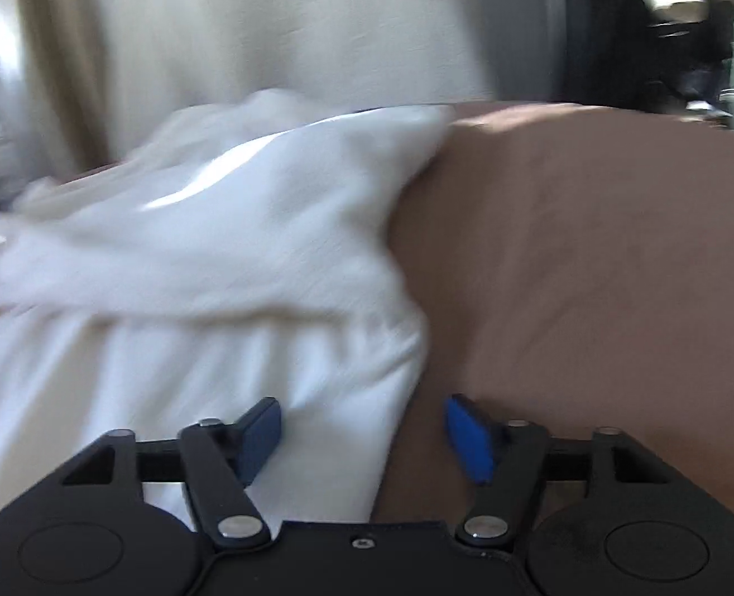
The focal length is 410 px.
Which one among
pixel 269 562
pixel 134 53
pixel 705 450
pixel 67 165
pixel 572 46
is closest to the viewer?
pixel 269 562

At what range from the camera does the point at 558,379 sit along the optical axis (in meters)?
0.170

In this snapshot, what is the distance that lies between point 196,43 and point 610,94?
0.754m

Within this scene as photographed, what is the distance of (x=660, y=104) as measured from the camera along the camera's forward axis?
57.8 centimetres

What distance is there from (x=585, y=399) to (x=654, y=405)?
0.035 metres

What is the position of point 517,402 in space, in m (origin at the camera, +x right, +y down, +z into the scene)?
(0.064, 0.044, 0.167)

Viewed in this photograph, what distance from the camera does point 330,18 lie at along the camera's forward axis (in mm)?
586

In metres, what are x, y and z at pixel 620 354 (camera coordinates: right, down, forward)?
(0.120, 0.025, 0.171)

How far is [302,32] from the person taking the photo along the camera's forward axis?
0.607 m

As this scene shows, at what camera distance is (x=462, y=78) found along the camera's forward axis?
23.65 inches

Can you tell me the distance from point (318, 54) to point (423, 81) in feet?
0.602

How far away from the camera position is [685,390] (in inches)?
5.90

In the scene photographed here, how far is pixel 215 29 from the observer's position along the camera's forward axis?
0.615 meters

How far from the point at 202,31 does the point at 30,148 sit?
0.836 metres

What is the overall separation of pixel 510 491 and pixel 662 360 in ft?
0.502

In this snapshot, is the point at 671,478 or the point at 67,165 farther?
the point at 67,165

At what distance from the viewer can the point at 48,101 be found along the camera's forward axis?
89.1cm

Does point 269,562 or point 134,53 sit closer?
point 269,562

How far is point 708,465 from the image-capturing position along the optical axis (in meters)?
0.121

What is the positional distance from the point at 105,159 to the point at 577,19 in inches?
54.28

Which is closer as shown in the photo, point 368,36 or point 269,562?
point 269,562

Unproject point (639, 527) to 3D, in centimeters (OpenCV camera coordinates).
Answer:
(4.3, 3.6, 4.9)

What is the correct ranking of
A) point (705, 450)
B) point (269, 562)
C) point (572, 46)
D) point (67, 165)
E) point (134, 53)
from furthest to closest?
point (67, 165)
point (134, 53)
point (572, 46)
point (705, 450)
point (269, 562)
